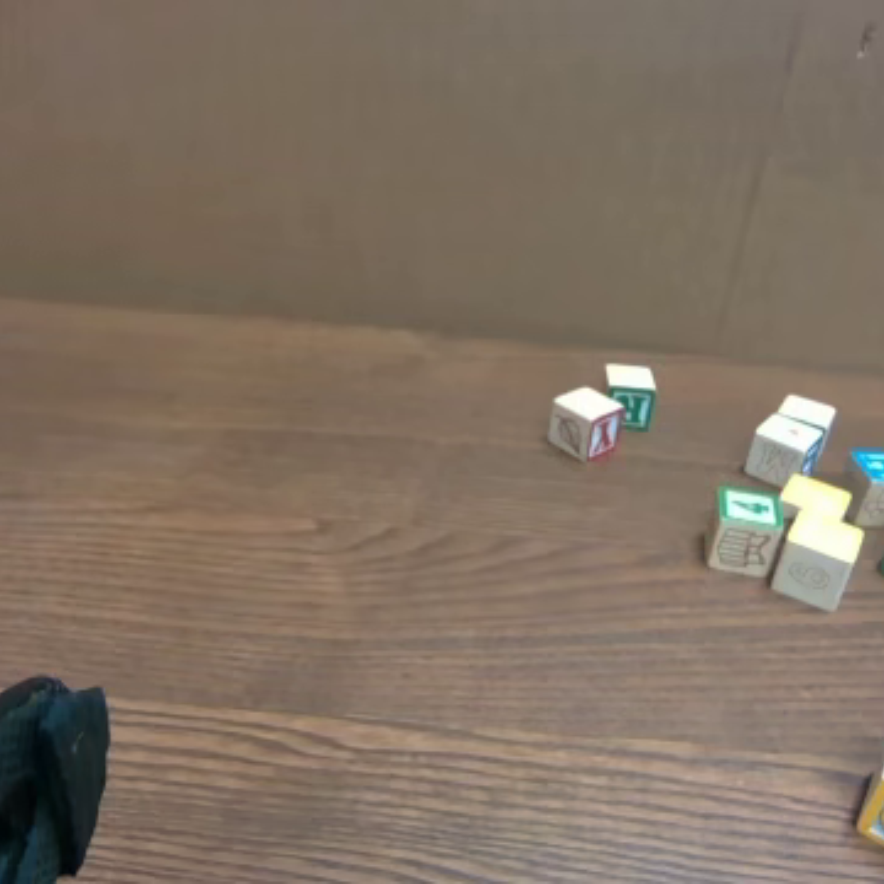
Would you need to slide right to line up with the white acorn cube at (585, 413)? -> yes
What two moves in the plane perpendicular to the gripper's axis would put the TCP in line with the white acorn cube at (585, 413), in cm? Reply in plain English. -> Move 6.5 centimeters right and 11.4 centimeters down.
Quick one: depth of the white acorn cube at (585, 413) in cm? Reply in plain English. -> It's about 46.0 centimeters away.
